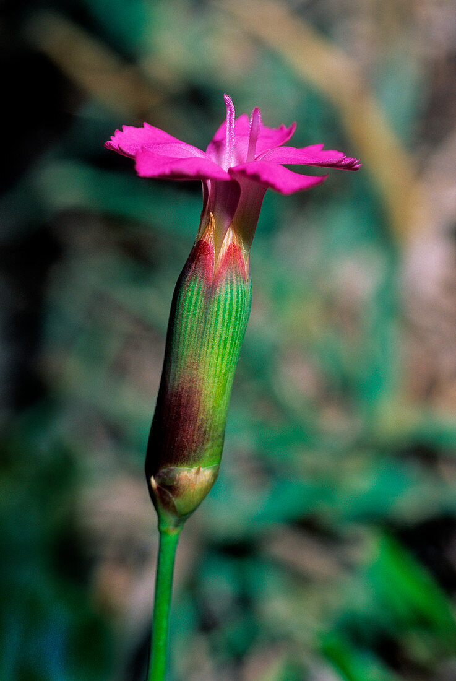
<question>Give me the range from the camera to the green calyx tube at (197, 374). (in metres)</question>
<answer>around 0.051 metres</answer>
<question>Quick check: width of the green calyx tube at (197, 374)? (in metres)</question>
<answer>around 0.004 metres</answer>
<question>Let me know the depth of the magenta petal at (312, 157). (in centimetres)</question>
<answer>around 4.9 centimetres</answer>
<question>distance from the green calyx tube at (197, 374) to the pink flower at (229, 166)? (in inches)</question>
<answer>around 0.5 inches</answer>
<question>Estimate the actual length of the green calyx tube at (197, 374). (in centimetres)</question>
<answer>around 2.0 centimetres</answer>
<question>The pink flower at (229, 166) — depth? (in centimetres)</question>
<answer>around 5.3 centimetres</answer>
